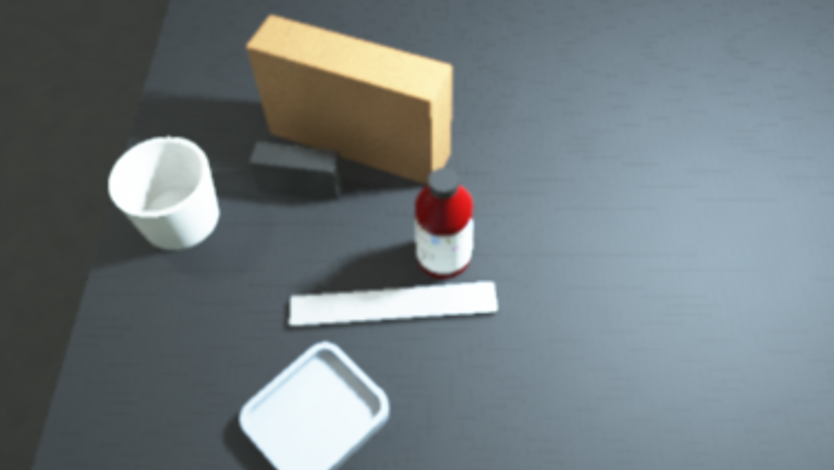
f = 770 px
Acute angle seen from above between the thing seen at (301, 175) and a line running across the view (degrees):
9
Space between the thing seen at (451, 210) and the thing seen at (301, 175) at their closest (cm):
12.0
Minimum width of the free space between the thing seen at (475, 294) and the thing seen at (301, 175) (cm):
13.4
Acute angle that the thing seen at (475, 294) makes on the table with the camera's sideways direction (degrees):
4
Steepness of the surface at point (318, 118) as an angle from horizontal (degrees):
90
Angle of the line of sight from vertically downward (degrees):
33
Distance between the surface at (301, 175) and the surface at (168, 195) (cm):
17.6
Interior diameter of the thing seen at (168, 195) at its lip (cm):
10.3
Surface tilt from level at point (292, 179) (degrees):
90
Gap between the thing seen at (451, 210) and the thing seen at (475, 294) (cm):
1.4
